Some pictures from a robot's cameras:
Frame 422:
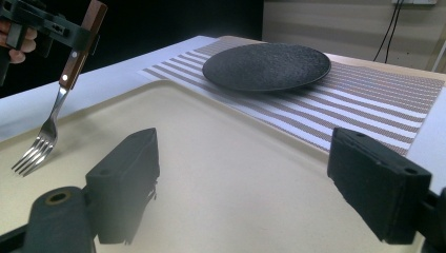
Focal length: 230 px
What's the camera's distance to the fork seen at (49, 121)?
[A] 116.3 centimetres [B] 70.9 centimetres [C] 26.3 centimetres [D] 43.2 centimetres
C

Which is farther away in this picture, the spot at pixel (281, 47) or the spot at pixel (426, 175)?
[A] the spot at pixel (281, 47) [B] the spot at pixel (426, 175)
A

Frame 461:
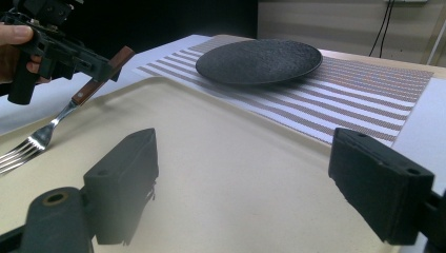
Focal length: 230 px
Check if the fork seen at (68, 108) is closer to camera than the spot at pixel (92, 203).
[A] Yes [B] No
B

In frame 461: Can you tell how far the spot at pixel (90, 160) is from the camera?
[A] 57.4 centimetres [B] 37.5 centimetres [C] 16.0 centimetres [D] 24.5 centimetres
D

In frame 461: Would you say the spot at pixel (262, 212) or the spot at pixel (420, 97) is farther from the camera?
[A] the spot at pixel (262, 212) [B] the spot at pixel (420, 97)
B

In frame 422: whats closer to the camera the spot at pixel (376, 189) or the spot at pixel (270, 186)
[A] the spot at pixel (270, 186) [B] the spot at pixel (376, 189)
B

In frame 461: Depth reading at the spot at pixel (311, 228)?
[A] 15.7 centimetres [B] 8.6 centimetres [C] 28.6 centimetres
A

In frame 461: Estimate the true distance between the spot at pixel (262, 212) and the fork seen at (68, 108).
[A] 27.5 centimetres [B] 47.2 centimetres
A

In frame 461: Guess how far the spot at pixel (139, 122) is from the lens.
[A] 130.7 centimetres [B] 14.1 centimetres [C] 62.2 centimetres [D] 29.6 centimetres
D

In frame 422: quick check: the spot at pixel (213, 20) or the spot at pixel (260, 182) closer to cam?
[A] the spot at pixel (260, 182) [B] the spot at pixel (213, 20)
A

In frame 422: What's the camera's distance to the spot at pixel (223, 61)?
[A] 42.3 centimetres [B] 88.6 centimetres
A

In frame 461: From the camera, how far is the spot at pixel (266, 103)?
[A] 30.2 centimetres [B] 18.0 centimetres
A

